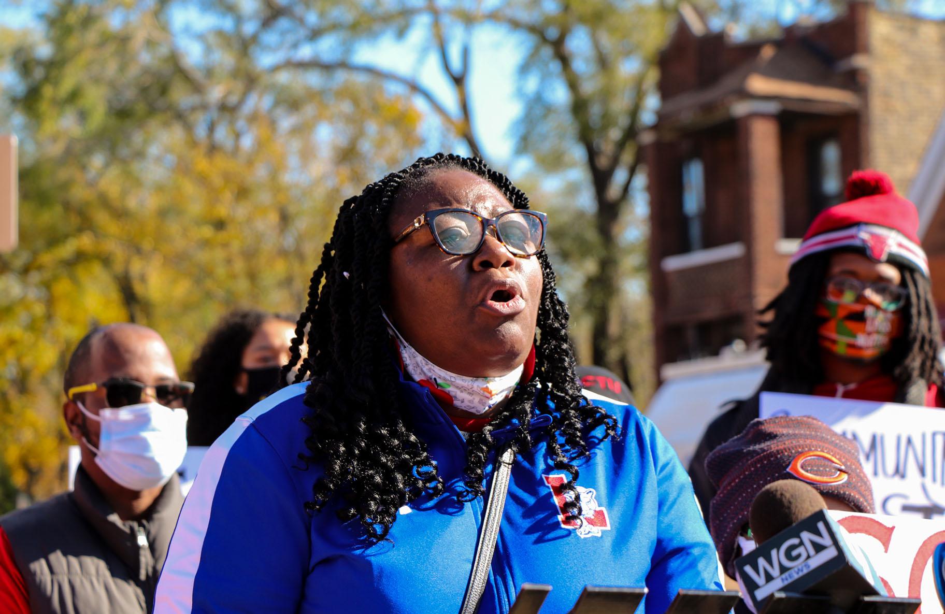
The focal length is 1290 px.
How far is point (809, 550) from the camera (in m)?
1.97
